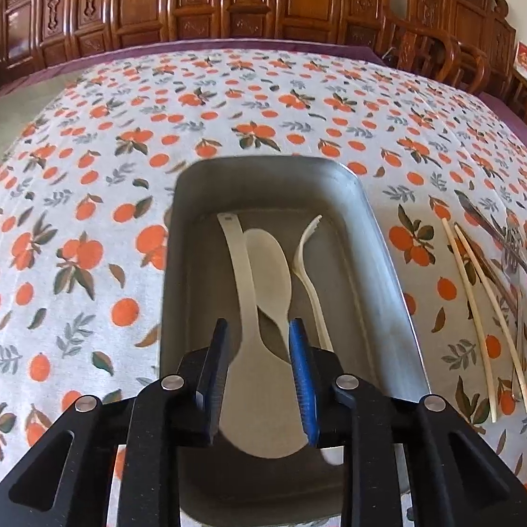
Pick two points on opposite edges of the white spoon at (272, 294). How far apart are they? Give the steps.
Real span ≈ 2.4 cm
Opposite edges: (255, 297), (291, 291)
Apparent span = √((291 − 255)² + (297 − 291)²) = 36 px
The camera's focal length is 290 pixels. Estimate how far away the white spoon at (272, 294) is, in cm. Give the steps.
Distance = focal length × real span ÷ apparent span = 290 × 2.4 ÷ 36 = 19.3 cm
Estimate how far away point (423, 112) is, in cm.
39.5
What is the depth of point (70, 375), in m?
0.150
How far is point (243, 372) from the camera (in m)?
0.150
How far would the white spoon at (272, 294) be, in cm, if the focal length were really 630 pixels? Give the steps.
Distance = focal length × real span ÷ apparent span = 630 × 2.4 ÷ 36 = 42.0 cm
